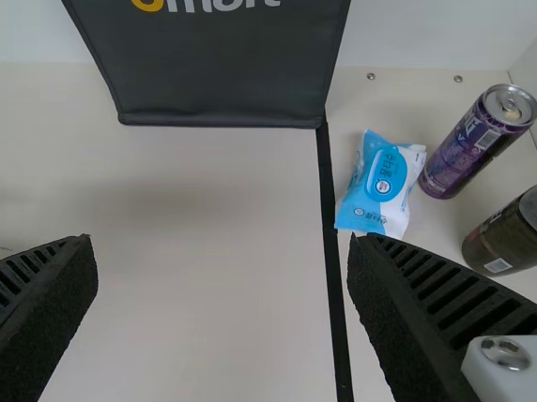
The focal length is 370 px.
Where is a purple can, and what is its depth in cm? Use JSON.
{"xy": [503, 113], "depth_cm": 37.4}
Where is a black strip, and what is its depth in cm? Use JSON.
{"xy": [324, 150], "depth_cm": 53.2}
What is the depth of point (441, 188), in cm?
48.1
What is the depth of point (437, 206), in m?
0.497
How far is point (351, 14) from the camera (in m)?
0.529
